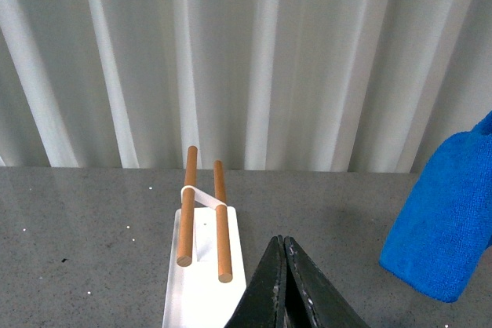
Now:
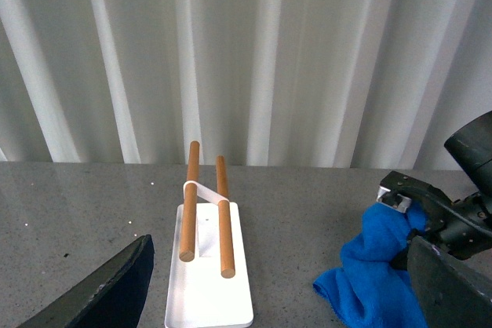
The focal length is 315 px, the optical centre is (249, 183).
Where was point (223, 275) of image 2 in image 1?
[220, 280]
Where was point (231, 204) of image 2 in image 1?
[229, 208]
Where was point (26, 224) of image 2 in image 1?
[24, 229]
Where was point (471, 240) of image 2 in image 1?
moved
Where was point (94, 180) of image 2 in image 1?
[92, 184]
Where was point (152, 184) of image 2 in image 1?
[150, 188]
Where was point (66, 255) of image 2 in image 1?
[64, 260]
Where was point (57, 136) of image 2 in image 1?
[55, 142]
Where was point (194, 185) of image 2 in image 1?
[192, 190]
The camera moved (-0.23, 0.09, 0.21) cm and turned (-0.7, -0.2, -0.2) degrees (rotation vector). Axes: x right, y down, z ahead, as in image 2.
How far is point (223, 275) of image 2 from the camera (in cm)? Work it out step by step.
Same point in image 1: (220, 280)
Lens distortion: small
Without the rotation = (220, 280) rotated by (0.7, 0.2, 0.2) degrees = (221, 276)
Shift in x = 221 − 223 = -2 px, too small to triangulate
Estimated depth ≈ 31.8 cm
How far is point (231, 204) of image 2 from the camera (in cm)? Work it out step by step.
Same point in image 1: (229, 208)
Lens distortion: small
Without the rotation = (229, 208) rotated by (0.7, 0.2, 0.2) degrees = (230, 204)
Shift in x = 230 − 231 = -1 px, too small to triangulate
Estimated depth ≈ 58.4 cm
